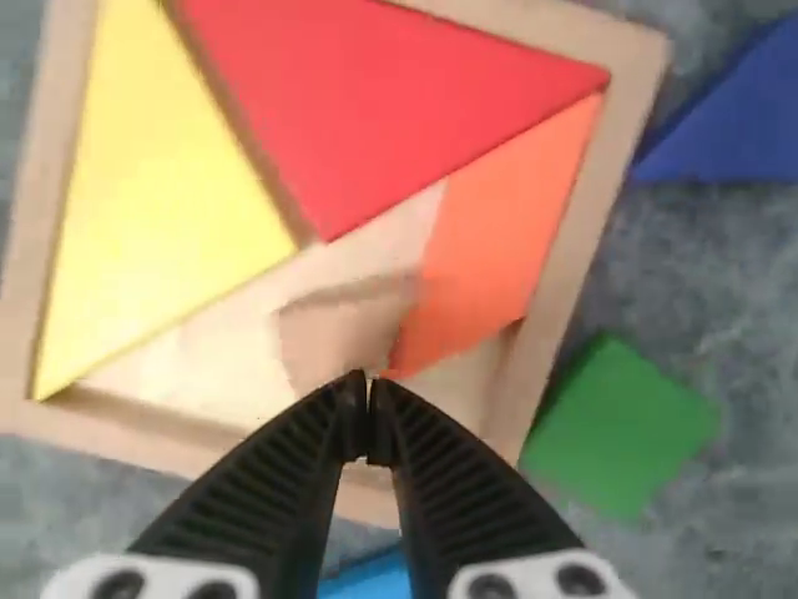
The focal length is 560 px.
The green square: how wide?
Around 0.04 metres
What is the depth value of the dark blue triangle at (735, 124)?
Around 0.12 metres
